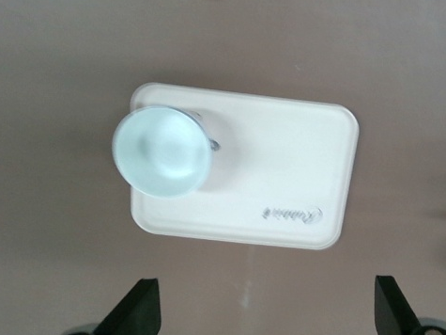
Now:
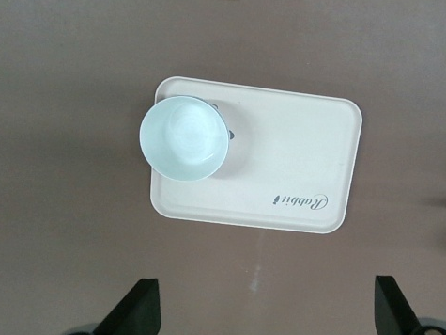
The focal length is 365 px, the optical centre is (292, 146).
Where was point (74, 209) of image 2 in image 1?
[52, 224]
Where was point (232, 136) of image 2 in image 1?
[217, 147]
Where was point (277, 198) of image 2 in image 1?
[267, 211]
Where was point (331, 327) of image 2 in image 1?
out of view
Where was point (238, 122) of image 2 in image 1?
[224, 132]
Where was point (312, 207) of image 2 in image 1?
[305, 221]
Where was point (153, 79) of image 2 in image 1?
[130, 86]
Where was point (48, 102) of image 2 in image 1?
[18, 112]
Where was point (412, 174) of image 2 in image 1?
[413, 185]
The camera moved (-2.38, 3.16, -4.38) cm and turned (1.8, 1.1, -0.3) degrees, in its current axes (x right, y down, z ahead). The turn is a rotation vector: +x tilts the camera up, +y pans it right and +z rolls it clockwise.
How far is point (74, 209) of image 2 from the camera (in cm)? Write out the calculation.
Same point in image 1: (52, 224)
Lens distortion: small
Without the rotation = (52, 224) rotated by (-1.8, -1.1, 0.3) degrees = (40, 236)
Disparity in x = 40 - 74 = -34 px
Pixels from centre = 40 - 292 = -252 px
Depth = (focal length * move right - pixels from centre * move ahead) / disparity = (365 * (-2.38) - (-252) * (-4.38)) / (-34) = (-868.7 - 1103.76) / (-34) = -1972.46 / (-34) = 58.0 cm
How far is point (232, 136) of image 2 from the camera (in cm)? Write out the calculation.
Same point in image 1: (217, 147)
Lens distortion: small
Without the rotation = (217, 147) rotated by (-1.8, -1.1, 0.3) degrees = (210, 158)
Disparity in x = 210 - 232 = -22 px
Pixels from centre = 210 - 292 = -82 px
Depth = (focal length * move right - pixels from centre * move ahead) / disparity = (365 * (-2.38) - (-82) * (-4.38)) / (-22) = (-868.7 - 359.16) / (-22) = -1227.86 / (-22) = 55.8 cm
